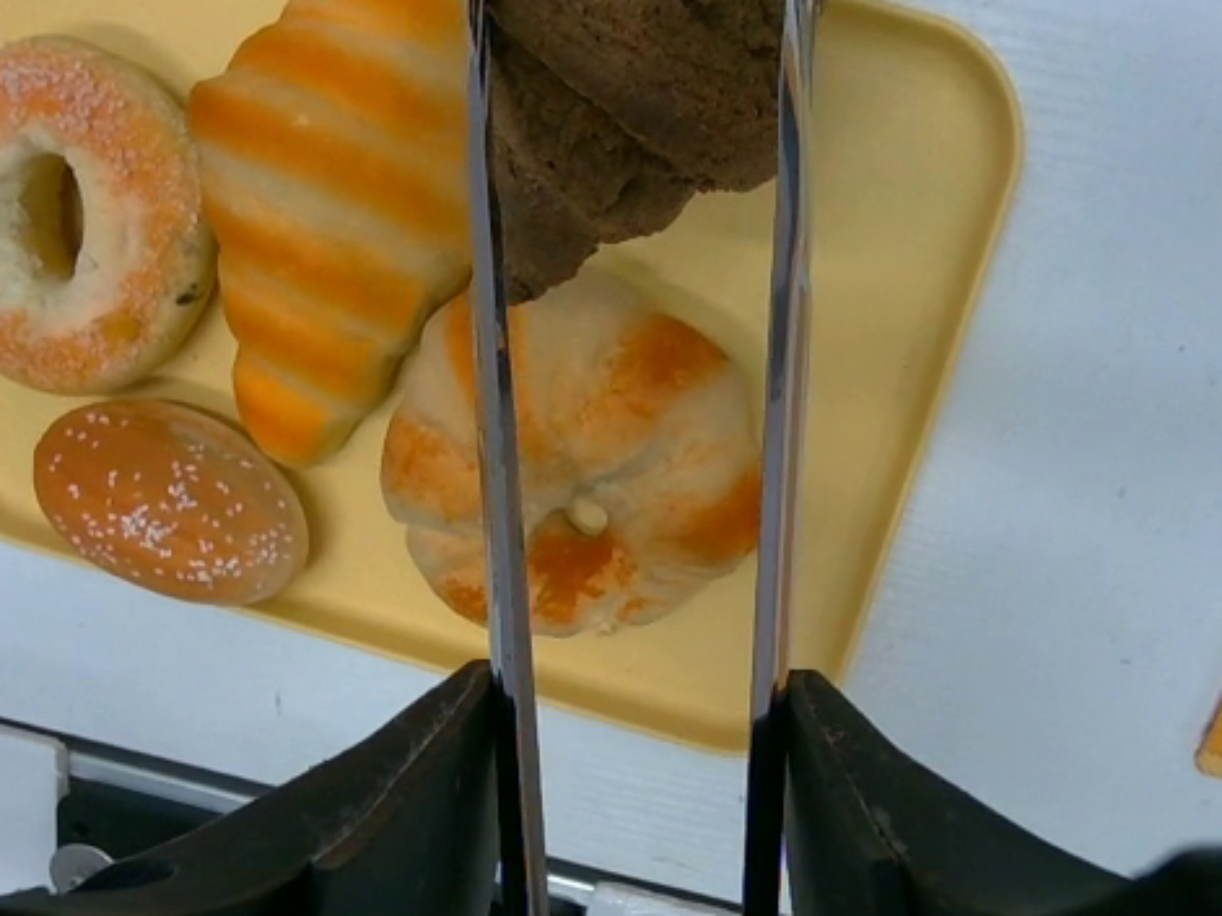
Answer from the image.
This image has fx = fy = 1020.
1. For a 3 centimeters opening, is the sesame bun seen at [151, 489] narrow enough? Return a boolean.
False
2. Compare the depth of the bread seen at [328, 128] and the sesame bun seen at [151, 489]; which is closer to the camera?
The nearer to the camera, of the bread seen at [328, 128] and the sesame bun seen at [151, 489], is the bread.
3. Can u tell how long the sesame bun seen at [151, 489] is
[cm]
Measured end to end, the sesame bun seen at [151, 489] is approximately 8.0 centimeters.
